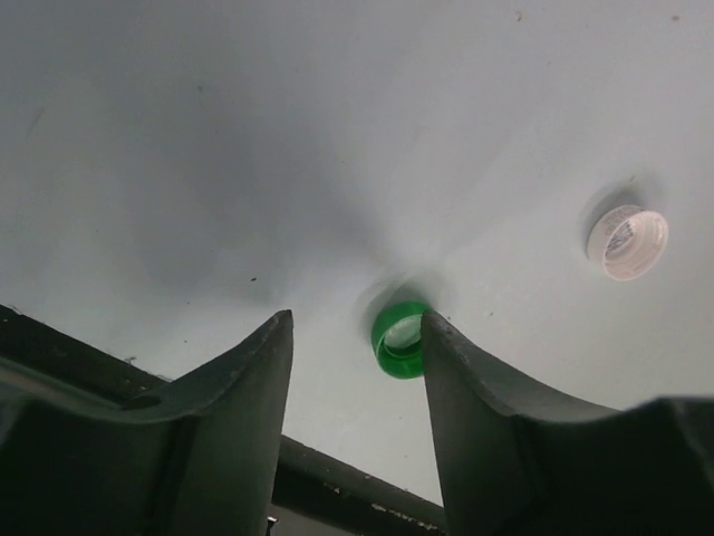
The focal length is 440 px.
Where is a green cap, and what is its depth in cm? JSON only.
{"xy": [398, 337], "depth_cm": 17.4}
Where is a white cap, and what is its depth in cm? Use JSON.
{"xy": [628, 239], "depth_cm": 18.3}
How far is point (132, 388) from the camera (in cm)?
15.8
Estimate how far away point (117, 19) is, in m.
0.110
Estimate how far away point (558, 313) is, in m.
0.194
